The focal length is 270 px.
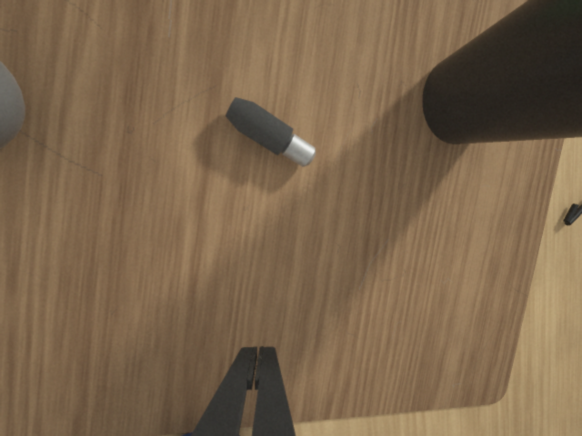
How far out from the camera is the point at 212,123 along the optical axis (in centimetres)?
11.5

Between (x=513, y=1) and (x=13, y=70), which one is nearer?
(x=13, y=70)

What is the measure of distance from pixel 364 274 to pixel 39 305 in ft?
0.471

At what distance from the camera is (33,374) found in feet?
0.353

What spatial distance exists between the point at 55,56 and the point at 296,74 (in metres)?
0.092

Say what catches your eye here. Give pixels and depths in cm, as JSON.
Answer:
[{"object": "cup", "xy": [512, 79], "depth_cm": 9.5}, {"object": "plug", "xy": [269, 131], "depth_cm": 10.9}]

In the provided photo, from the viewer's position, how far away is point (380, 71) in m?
0.133

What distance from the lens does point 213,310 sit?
12.4 centimetres

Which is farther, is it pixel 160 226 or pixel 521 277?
pixel 521 277

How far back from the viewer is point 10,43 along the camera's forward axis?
0.309ft

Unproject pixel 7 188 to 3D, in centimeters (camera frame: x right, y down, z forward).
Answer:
(-10.4, -1.1, 9.9)

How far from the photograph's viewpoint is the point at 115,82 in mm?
104

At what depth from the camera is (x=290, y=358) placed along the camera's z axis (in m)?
0.138

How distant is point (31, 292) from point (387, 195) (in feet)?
0.533

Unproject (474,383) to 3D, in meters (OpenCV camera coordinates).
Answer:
(0.120, 0.109, 0.176)

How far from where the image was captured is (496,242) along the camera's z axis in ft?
0.546

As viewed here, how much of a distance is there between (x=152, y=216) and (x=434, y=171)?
144mm

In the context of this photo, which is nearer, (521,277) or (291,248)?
(291,248)
